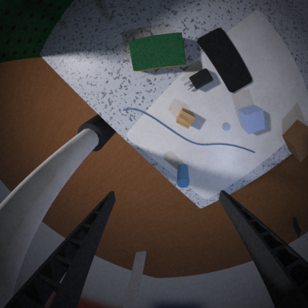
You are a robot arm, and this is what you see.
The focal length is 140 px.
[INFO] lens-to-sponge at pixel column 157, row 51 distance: 224 millimetres
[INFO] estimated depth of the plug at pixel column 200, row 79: 253 millimetres
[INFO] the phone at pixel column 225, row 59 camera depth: 231 millimetres
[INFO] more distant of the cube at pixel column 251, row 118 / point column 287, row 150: point column 287, row 150
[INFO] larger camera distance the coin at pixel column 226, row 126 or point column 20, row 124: point column 20, row 124
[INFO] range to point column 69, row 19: 210 millimetres
